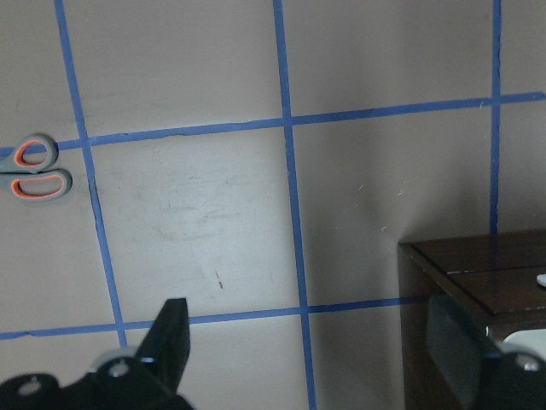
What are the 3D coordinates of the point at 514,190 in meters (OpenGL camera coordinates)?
(0.285, 0.017, -0.471)

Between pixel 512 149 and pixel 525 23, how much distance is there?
14.1cm

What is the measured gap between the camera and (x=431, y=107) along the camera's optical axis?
1.501 feet

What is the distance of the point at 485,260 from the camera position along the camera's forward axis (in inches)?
16.32

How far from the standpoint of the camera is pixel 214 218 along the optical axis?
47.9 cm

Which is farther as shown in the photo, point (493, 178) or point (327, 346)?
point (327, 346)

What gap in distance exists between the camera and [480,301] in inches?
13.43

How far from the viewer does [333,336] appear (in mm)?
499

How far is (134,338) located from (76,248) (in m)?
0.13

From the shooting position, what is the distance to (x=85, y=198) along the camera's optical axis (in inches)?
18.77

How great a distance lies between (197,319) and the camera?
49.7cm

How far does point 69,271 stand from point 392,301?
0.40 metres

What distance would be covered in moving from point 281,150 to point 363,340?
260 mm

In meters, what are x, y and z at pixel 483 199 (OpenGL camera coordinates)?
(0.248, 0.006, -0.473)

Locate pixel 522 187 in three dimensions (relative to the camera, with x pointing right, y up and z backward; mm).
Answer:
(294, 20, -470)

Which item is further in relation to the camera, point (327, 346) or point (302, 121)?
point (327, 346)

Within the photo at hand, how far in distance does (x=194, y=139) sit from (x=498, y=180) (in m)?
0.36

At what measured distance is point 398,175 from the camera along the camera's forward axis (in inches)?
18.48

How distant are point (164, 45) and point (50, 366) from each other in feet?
1.40

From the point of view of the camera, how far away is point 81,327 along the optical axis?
0.50 m

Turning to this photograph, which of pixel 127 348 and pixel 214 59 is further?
pixel 127 348
